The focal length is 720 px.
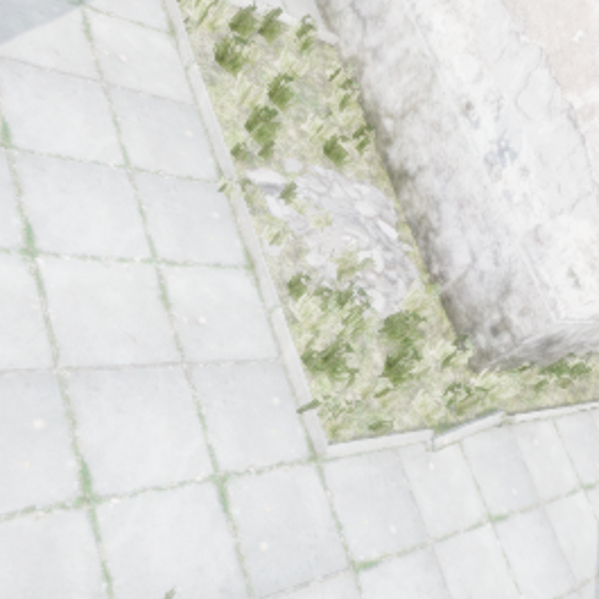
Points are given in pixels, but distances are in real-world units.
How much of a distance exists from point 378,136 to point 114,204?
427 centimetres

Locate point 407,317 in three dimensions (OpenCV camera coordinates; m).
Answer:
(1.21, 0.20, 7.73)

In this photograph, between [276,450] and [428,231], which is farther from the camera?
[428,231]

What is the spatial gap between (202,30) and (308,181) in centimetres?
215

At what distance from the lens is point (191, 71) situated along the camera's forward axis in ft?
27.1

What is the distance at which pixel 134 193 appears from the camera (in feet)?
23.0

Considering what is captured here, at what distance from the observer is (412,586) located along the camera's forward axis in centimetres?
637

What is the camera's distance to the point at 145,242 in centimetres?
678

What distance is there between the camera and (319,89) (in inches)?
385

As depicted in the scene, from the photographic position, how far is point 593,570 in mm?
7901

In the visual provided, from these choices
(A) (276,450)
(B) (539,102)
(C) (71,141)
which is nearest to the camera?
(A) (276,450)

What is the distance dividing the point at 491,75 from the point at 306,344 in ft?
13.0

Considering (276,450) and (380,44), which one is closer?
(276,450)

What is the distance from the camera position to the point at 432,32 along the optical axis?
9.13m

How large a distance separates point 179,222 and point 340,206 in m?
2.22

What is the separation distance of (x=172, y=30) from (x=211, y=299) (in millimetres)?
3478

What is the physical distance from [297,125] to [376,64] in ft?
5.67

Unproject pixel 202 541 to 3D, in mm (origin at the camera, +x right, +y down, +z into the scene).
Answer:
(-676, 1811, 5559)

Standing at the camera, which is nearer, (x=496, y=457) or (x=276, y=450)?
(x=276, y=450)

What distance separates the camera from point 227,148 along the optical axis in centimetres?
785

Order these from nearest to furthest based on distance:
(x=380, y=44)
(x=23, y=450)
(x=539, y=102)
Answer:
(x=23, y=450)
(x=539, y=102)
(x=380, y=44)

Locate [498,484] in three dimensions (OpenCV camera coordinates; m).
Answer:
(2.24, 2.08, 7.74)

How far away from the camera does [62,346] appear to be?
5.81 meters
